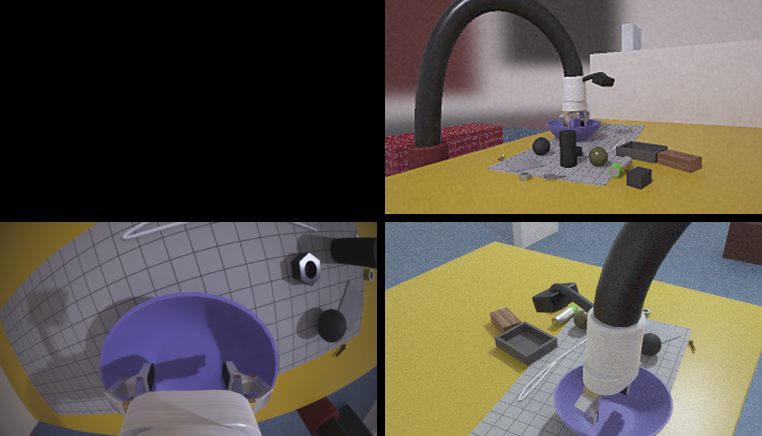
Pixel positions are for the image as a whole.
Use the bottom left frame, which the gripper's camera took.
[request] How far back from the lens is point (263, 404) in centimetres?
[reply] 11.4
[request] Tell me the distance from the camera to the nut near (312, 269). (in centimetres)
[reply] 14.2
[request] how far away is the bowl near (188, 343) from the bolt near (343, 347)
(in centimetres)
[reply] 26.2
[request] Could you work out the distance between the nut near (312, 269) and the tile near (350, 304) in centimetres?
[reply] 11.5
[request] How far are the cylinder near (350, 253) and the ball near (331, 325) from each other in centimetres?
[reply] 9.0
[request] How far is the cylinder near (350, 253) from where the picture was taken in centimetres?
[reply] 10.5
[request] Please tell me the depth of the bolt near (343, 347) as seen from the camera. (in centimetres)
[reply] 18.6
